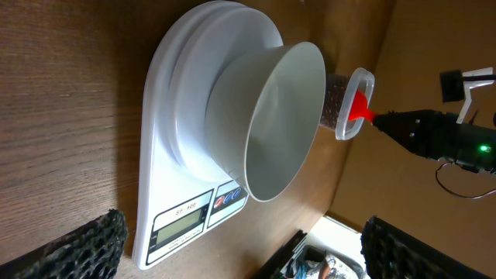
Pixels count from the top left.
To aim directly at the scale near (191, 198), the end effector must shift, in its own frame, down.
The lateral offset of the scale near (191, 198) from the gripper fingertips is 4.9 cm left.
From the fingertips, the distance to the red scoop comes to 40.3 cm.
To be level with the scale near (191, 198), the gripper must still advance 10.5 cm.
